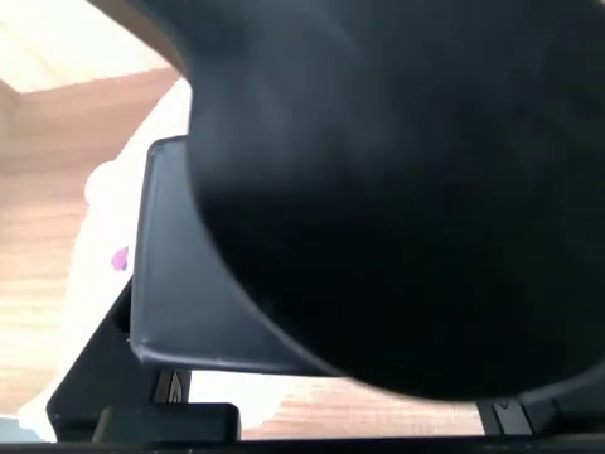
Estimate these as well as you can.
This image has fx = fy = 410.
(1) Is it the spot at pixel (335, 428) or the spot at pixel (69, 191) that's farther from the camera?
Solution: The spot at pixel (69, 191) is deeper.
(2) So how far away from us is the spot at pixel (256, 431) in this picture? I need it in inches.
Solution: I'd say 15.5 in.
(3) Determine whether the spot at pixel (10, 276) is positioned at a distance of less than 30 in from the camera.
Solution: Yes
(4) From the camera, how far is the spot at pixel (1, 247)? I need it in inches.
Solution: That's 21.0 in.
